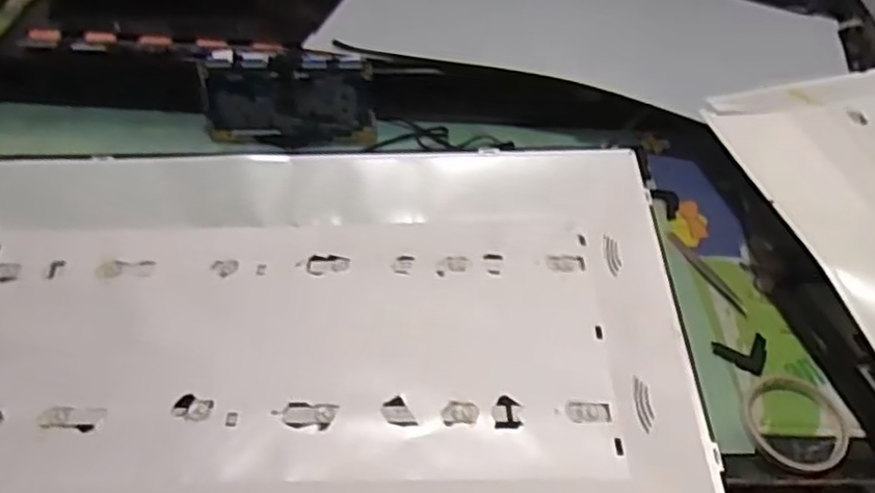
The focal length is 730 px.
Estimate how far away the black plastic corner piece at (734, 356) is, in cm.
67.9
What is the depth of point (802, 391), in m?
0.627
